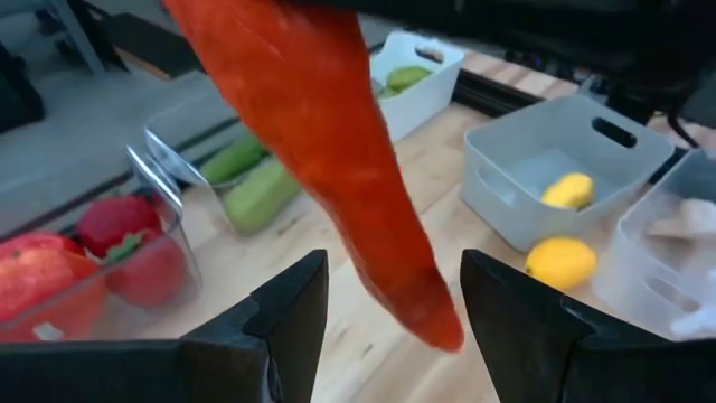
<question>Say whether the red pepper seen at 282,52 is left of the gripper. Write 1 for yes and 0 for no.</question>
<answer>1</answer>
